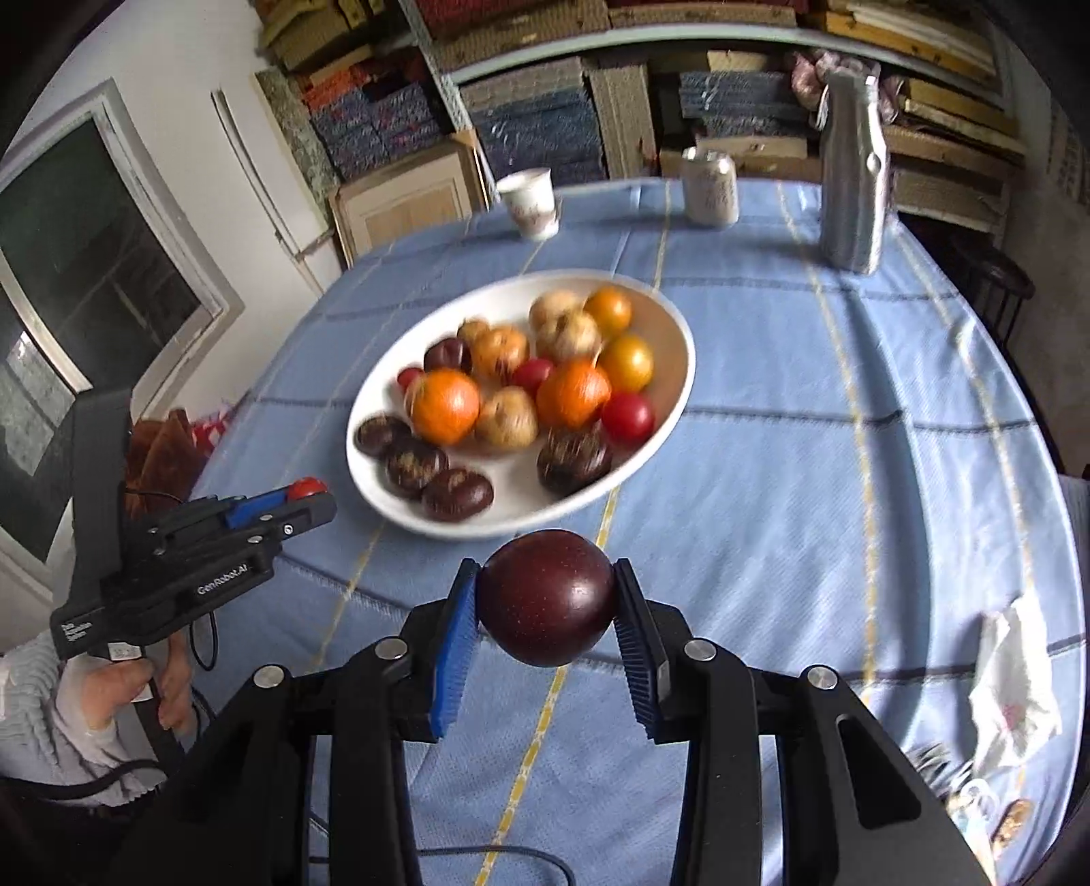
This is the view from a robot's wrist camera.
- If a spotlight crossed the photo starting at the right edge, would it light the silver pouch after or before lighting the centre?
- before
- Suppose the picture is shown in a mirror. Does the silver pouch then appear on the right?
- no
